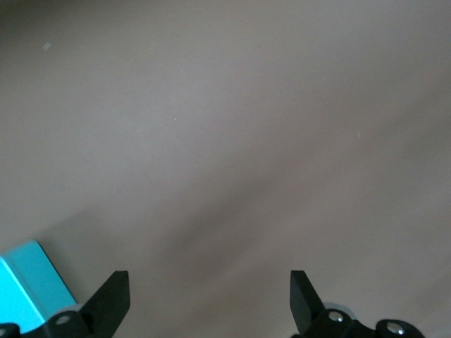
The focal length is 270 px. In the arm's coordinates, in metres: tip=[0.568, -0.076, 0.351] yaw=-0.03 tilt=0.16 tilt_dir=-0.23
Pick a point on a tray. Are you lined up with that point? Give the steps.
Tray: at (28, 282)
Going straight down, the gripper lands at: (193, 184)
Error right in the picture ~ -0.246 m
Error up in the picture ~ -0.119 m
Picture right, in the arm's axes = (cos(yaw), sin(yaw)) = (cos(-0.03), sin(-0.03)) = (1.000, -0.030)
Picture up, in the arm's axes = (-sin(yaw), cos(yaw)) = (0.030, 1.000)
Move = error right * picture right + error up * picture up = -0.246 * (1.000, -0.030) + (-0.119) * (0.030, 1.000) = (-0.250, -0.112) m
Target = tip + move = (0.568, -0.076) + (-0.250, -0.112) = (0.318, -0.188) m
Length of the move = sqrt((-0.250)**2 + (-0.112)**2) = 0.274 m
Lined up (within 0.02 m)? 0.274 >= 0.02, so no
